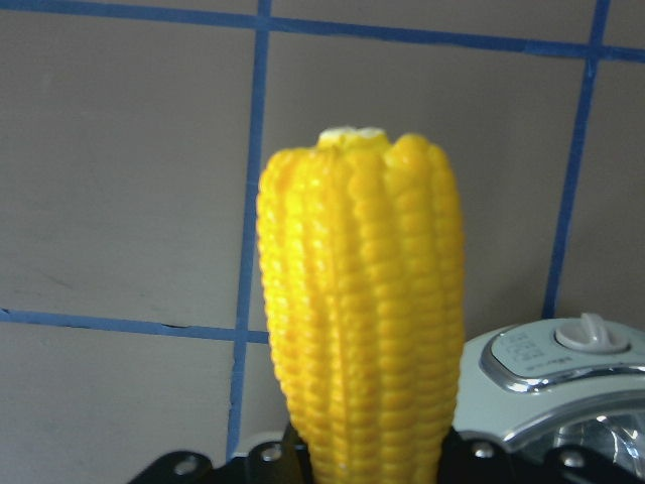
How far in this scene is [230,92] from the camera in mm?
345

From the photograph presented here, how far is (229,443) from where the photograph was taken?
0.39 m

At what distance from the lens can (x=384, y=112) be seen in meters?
0.35

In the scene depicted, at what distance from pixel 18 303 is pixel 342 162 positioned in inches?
14.65

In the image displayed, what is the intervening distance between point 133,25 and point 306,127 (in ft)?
0.48

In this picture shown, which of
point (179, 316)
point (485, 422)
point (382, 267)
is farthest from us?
point (179, 316)

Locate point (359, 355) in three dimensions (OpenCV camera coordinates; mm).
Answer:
(7, 26, 106)

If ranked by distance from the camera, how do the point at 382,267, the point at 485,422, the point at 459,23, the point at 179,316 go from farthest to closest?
the point at 179,316 > the point at 459,23 > the point at 485,422 > the point at 382,267

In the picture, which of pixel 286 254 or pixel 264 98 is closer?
pixel 286 254

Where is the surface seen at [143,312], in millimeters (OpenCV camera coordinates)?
(-146, 56, 370)

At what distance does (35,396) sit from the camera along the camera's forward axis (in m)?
0.38

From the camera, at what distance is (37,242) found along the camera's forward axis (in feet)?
1.19

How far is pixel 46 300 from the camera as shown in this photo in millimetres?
370

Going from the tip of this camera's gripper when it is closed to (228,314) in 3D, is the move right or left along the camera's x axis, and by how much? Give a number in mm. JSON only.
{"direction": "left", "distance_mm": 90}

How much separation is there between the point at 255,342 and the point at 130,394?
11.3 cm

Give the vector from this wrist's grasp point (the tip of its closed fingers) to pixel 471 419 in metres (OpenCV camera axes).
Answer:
(0.073, 0.047, 0.114)

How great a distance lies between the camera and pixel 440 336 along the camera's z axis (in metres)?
0.11

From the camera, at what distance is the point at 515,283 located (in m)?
0.36

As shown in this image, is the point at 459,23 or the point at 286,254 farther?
the point at 459,23

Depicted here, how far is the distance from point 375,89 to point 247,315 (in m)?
0.20

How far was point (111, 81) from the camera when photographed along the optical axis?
0.34 metres

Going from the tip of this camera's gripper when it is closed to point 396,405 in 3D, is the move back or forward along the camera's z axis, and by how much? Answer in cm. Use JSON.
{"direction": "back", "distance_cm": 5.1}

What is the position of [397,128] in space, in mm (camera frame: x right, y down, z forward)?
(53, -84, 348)

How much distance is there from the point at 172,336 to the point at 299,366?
28.9 cm

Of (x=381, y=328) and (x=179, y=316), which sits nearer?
(x=381, y=328)

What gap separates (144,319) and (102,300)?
0.04m

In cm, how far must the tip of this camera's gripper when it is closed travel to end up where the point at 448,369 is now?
5.6
